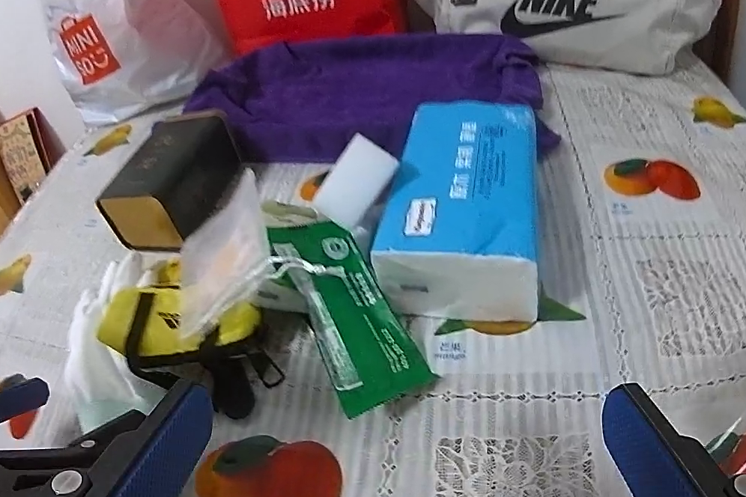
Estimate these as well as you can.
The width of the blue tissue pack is 3 inches.
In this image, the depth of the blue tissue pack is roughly 9 inches.
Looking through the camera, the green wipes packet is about 9 inches away.
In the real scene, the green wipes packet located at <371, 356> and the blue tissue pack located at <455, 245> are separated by 3 inches, point to point.
